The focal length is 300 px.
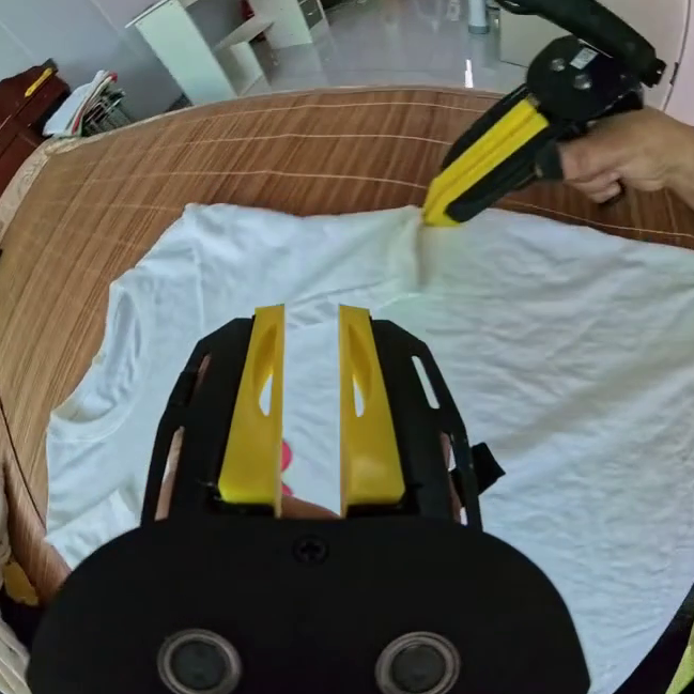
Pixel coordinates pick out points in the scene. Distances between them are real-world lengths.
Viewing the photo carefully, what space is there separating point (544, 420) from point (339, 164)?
351 millimetres

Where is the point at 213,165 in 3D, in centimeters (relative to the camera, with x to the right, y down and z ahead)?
(-21.2, -29.2, 39.8)

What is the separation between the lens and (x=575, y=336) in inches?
8.43

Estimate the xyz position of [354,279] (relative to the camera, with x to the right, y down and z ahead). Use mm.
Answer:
(8, -64, 284)

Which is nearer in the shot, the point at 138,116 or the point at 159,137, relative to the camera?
the point at 159,137

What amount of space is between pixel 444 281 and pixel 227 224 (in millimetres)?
258

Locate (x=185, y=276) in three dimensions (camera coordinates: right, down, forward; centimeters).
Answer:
(-20.4, -8.7, 34.0)

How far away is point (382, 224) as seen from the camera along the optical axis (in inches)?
10.99

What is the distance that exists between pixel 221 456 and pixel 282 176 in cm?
38.1

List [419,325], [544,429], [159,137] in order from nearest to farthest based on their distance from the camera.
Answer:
[544,429] < [419,325] < [159,137]

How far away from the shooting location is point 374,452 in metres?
0.073

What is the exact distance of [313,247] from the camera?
0.987 ft

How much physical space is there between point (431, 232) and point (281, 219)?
0.159 meters

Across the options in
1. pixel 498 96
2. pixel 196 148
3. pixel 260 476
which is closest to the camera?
pixel 260 476

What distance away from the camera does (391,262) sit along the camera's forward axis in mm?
275

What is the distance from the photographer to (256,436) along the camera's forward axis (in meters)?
0.072

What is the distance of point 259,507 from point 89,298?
1.800ft

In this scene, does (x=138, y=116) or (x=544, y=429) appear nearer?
(x=544, y=429)

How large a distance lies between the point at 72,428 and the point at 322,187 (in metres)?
0.477

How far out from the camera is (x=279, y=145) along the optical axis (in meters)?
0.370

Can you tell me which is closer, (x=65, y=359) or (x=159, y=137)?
(x=65, y=359)

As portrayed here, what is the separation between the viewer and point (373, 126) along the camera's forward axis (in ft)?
1.102

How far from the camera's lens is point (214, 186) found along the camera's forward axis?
38.1 centimetres
